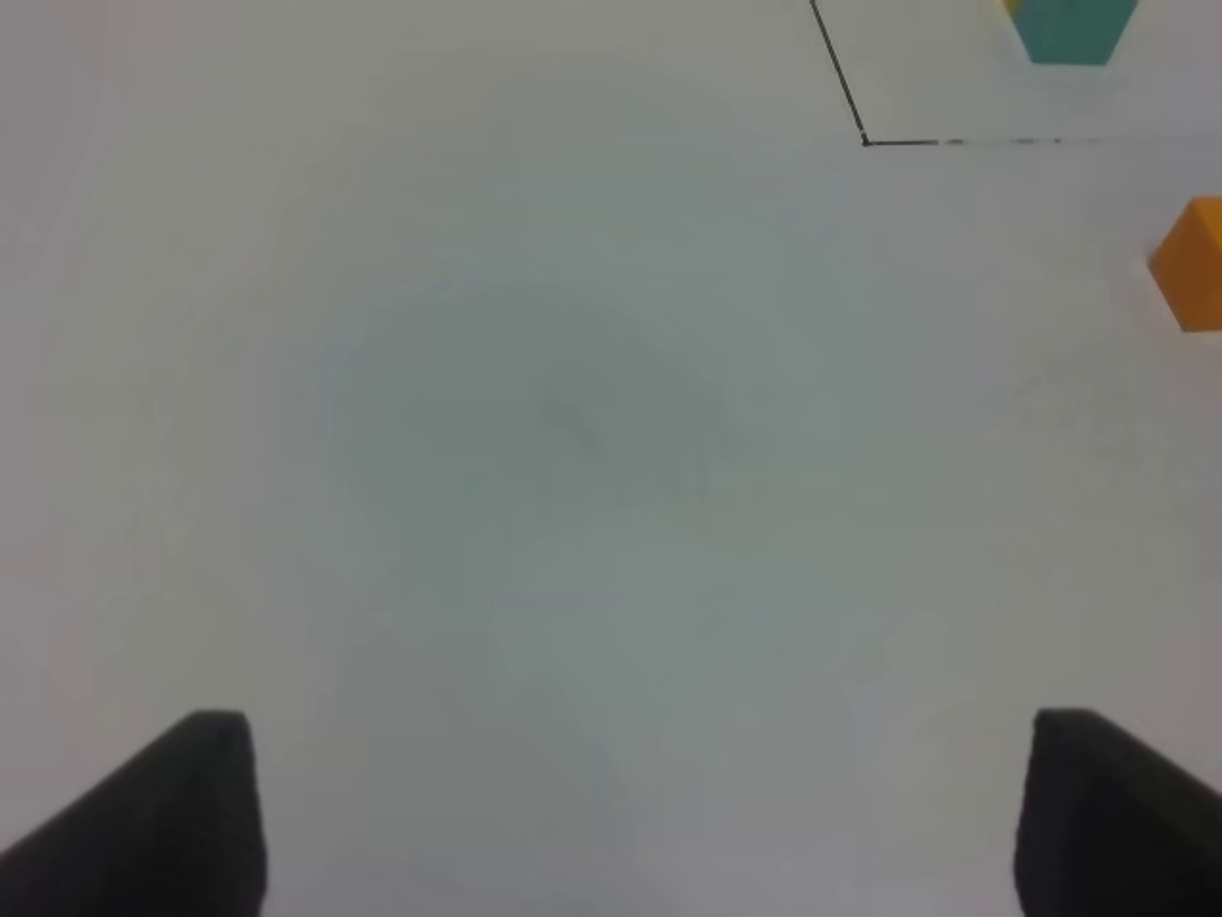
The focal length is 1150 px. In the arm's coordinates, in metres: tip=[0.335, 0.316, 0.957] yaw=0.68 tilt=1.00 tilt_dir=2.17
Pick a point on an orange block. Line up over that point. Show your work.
Orange block: pixel (1186, 266)
Going straight down, the gripper lands: below the image
Error right in the image ≈ 0.261 m
Error up in the image ≈ 0.292 m
Image right, in the arm's axes = (cos(yaw), sin(yaw)) = (cos(0.68), sin(0.68)) = (0.778, 0.629)
Image up, in the arm's axes = (-sin(yaw), cos(yaw)) = (-0.629, 0.778)
Move = error right × image right + error up × image up = 0.261 × (0.778, 0.629) + 0.292 × (-0.629, 0.778) = (0.019, 0.391) m
New position = tip + move = (0.335, 0.316) + (0.019, 0.391) = (0.354, 0.707) m
Length of the move = √(0.019² + 0.391²) = 0.391 m
Lined up already (within 0.02 m)? 0.391 ≥ 0.02, so no
